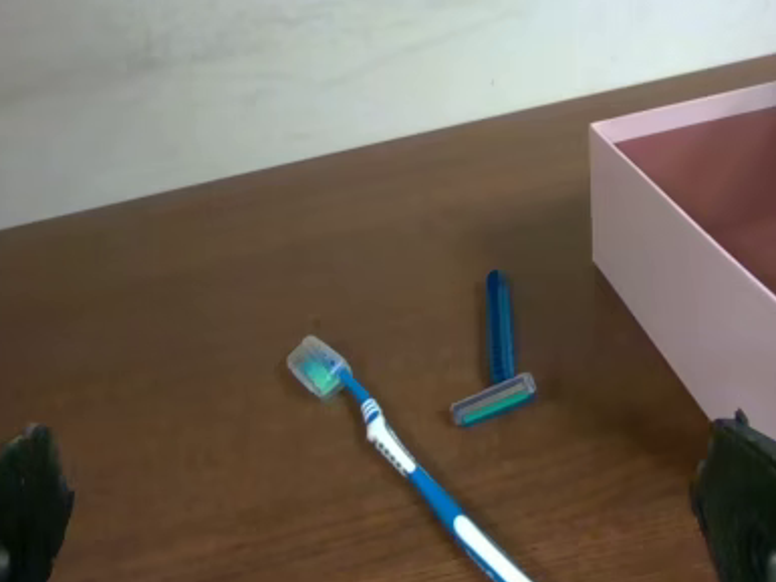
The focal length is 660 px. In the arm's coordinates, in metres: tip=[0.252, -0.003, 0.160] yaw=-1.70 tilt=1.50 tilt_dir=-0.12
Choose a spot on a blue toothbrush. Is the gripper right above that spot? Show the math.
Blue toothbrush: pixel (319, 367)
Going straight down, the gripper lands: below the picture
Gap right in the picture ≈ -0.067 m
Gap up in the picture ≈ 0.202 m
Picture right, in the arm's axes = (cos(yaw), sin(yaw)) = (cos(-1.70), sin(-1.70)) = (-0.129, -0.992)
Picture up, in the arm's axes = (-sin(yaw), cos(yaw)) = (0.992, -0.129)
Move = gap right × picture right + gap up × picture up = -0.067 × (-0.129, -0.992) + 0.202 × (0.992, -0.129) = (0.209, 0.040) m
Goal = tip + move = (0.252, -0.003) + (0.209, 0.040) = (0.461, 0.037) m
Length of the move = √(0.209² + 0.040²) = 0.213 m
Lined up (within 0.02 m)? 0.213 ≥ 0.02, so no
